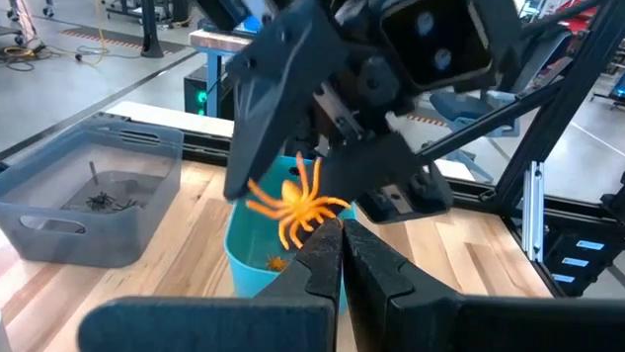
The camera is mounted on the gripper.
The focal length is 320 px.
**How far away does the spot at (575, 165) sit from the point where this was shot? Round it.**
294 centimetres.

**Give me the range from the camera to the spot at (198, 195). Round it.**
47 centimetres.

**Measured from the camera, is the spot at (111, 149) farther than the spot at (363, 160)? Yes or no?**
Yes.

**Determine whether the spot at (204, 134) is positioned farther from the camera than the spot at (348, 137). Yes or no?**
Yes.

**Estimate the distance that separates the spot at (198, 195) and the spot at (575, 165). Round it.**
360 centimetres.

